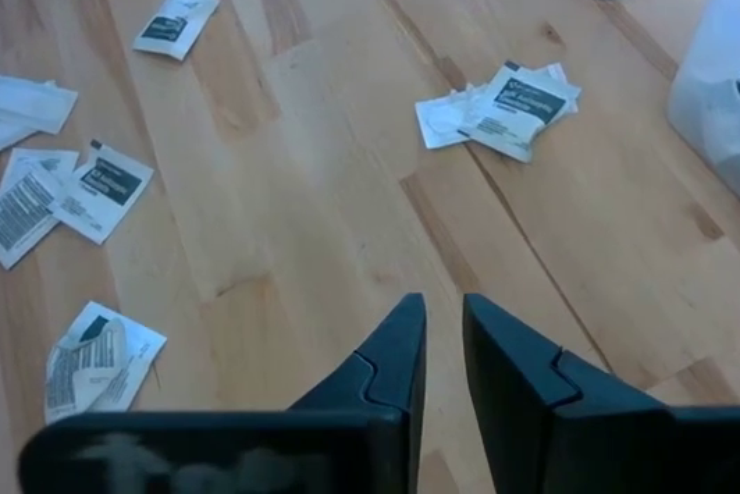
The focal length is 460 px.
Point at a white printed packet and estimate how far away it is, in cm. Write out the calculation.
Location: (107, 182)
Edges: (76, 230), (124, 155)
Span in pixels = √((124 - 76)² + (230 - 155)²) = 89 px
True span ≈ 5.5 cm
Depth = focal length · true span / span in pixels = 460 · 5.5 / 89 = 28.4 cm
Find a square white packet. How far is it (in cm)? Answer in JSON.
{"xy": [27, 103], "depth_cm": 32.4}
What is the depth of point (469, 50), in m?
0.285
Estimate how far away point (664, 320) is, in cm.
21.6
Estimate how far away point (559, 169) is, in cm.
24.9
